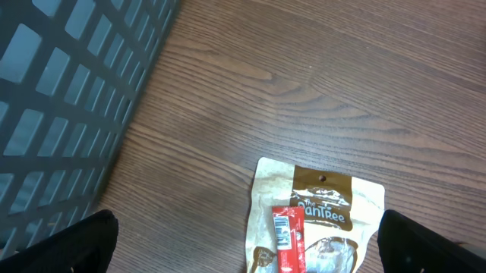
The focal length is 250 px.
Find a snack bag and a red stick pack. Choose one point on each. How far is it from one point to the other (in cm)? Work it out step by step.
Snack bag: pixel (342, 200), depth ≈ 27.7 cm
Red stick pack: pixel (287, 214), depth ≈ 26.1 cm
Gap in the image plane ≈ 6.5 cm
Depth gap = 27.7 - 26.1 = 1.6 cm
Straight-line distance = √(gap in the image plane² + depth gap²) = √(6.5² + 1.6²) = 6.7 cm
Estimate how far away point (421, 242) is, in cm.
6.9
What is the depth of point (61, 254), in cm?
6.5
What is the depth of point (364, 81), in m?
0.314
